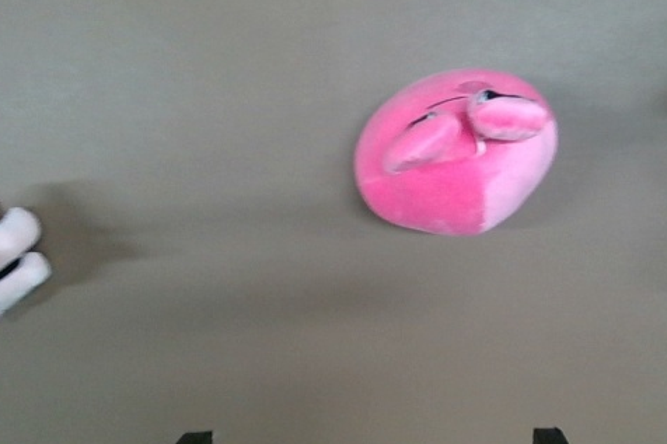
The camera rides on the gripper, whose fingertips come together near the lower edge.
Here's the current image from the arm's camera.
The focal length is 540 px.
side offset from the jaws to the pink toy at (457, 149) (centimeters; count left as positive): -5
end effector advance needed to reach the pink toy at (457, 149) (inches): 11
